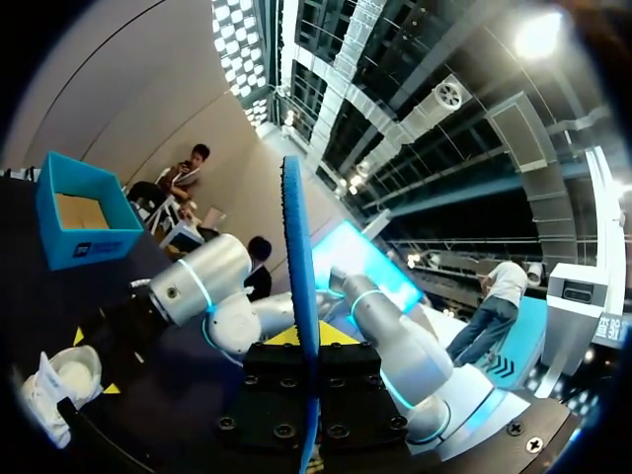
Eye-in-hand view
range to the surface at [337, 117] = 4.83 metres
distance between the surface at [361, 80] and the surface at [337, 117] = 1.39 metres
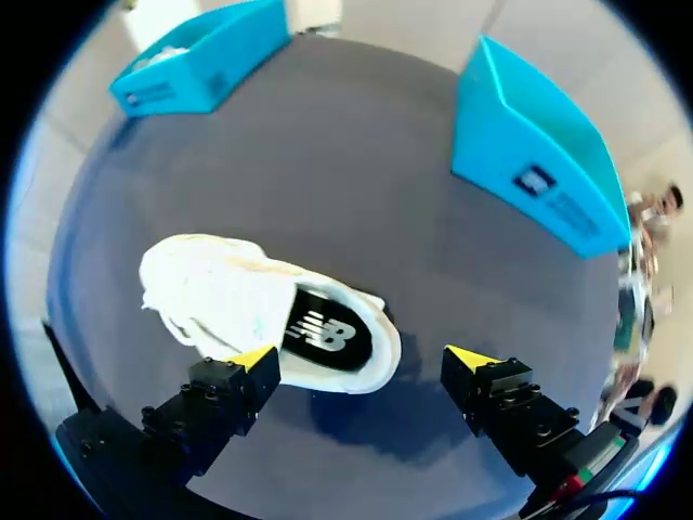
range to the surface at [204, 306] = 0.14 metres
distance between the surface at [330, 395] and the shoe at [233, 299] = 0.16 metres
